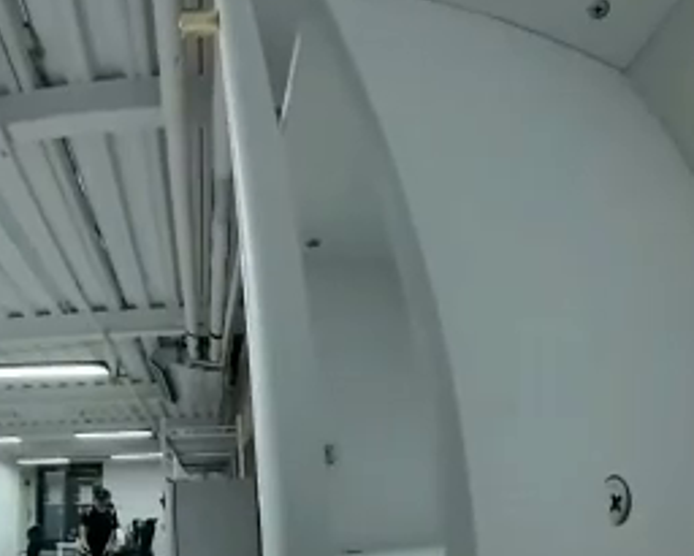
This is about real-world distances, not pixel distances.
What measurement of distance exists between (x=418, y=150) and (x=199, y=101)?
4.623 feet

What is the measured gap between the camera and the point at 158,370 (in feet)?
11.009

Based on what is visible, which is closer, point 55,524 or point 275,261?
point 275,261

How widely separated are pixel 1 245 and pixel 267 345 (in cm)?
270.7

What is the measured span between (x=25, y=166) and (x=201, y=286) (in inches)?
43.73

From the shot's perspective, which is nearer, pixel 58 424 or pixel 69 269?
pixel 69 269

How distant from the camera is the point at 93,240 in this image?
2.135 m

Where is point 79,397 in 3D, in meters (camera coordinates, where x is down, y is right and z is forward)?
(1.012, -2.448, 3.144)

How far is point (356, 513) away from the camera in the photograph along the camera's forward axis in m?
0.341

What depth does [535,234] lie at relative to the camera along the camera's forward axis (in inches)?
5.89

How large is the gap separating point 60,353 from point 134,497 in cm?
158.5

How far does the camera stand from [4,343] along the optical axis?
8.004 feet

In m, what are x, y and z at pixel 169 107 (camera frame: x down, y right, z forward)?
(-0.581, -0.533, 1.269)

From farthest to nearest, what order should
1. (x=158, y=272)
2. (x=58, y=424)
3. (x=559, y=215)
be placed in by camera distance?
(x=58, y=424), (x=158, y=272), (x=559, y=215)

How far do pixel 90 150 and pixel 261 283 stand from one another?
80.05 inches

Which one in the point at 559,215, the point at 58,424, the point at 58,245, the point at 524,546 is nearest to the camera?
the point at 524,546

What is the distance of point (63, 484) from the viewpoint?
2909 millimetres

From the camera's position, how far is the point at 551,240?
15.1 centimetres

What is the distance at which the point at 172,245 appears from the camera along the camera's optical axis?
2375mm

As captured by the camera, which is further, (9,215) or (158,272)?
(158,272)

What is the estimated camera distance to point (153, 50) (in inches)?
56.08

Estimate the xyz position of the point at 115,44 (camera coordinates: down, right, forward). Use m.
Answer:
(-0.924, -0.775, 1.357)

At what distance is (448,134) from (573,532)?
5.42 inches
